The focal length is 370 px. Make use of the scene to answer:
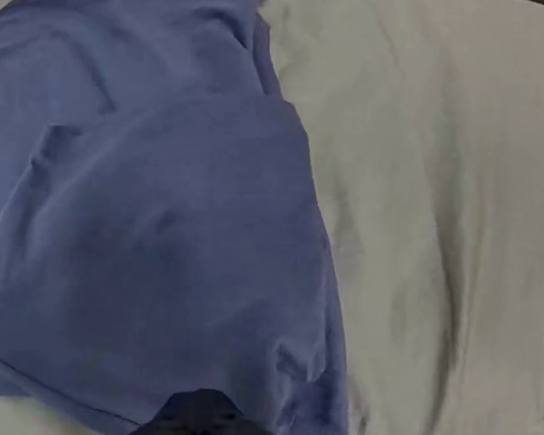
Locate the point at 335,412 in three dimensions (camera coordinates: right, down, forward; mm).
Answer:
(32, 87, 150)

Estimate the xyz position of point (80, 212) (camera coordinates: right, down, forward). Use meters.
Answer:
(-0.108, -0.004, 0.188)

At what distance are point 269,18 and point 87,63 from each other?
165 millimetres

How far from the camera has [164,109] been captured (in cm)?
23.6

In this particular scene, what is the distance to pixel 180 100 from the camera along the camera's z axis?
0.794 feet

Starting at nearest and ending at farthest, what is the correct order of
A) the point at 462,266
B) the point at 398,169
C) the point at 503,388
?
the point at 503,388 < the point at 462,266 < the point at 398,169

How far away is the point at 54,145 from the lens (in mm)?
213

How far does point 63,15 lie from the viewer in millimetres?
305

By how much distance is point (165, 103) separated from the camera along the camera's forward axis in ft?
0.785

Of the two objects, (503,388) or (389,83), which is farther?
(389,83)

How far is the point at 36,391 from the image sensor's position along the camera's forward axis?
143 millimetres

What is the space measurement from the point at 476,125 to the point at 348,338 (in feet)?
0.615

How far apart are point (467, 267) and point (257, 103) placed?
0.545 feet

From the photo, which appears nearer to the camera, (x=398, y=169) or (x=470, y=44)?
(x=398, y=169)

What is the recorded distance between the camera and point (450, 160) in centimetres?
22.8

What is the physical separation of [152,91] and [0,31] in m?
0.263

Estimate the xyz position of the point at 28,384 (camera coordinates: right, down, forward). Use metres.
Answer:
(-0.121, 0.086, 0.144)

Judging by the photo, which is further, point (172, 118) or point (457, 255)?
point (172, 118)

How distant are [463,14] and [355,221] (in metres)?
0.311

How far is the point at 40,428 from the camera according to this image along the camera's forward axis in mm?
139

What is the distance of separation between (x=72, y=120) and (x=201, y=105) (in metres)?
0.097

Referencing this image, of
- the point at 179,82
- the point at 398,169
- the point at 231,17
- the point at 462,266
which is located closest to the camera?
the point at 462,266

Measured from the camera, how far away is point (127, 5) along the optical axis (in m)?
0.296
